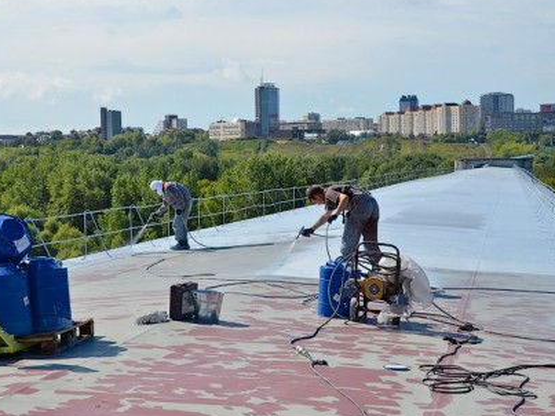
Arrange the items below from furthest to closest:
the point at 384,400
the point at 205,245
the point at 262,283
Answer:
1. the point at 205,245
2. the point at 262,283
3. the point at 384,400

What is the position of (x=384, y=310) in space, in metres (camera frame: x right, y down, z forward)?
(1.38, 1.32, 11.52)

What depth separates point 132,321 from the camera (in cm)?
1139

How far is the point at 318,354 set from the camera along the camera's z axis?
9.75 metres

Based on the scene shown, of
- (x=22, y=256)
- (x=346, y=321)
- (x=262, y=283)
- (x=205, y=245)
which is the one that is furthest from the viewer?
(x=205, y=245)

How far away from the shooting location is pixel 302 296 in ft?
44.9

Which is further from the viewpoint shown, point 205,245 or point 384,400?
point 205,245

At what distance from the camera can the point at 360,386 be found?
847cm

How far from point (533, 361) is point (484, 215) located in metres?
21.9

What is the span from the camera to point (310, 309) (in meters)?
12.7

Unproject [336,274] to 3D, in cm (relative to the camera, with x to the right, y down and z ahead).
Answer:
(78, 88, 1179)

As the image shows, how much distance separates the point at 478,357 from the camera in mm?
10034

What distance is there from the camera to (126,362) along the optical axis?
910cm

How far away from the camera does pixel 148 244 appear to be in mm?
22505

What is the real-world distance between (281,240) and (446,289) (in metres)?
8.50

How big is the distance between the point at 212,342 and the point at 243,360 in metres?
0.95

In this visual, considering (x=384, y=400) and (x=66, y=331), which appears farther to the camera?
(x=66, y=331)

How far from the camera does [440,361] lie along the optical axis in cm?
967

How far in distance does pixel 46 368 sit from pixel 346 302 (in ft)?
14.4

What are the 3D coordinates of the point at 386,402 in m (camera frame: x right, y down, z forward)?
(0.96, 1.72, 7.92)

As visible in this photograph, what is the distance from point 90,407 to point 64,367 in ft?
4.83

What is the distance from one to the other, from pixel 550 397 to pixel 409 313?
3429 mm

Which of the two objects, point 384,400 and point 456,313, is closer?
point 384,400
